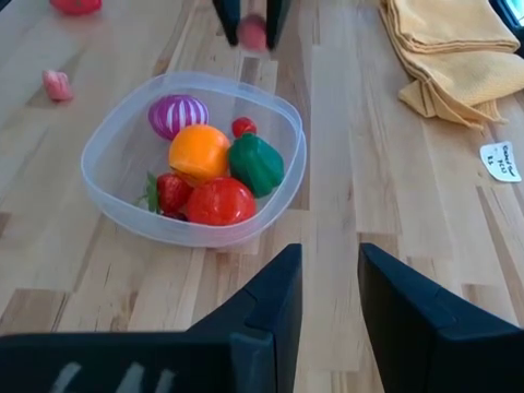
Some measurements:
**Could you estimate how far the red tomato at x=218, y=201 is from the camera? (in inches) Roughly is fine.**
11 inches.

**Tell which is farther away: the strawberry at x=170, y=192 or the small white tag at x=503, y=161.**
I'd go with the small white tag.

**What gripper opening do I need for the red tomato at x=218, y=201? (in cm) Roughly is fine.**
Just about 4 centimetres.

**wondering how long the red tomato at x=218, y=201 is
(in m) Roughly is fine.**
0.06 metres.

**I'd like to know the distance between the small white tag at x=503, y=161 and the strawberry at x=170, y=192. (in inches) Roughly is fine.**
Somewhere around 14 inches.

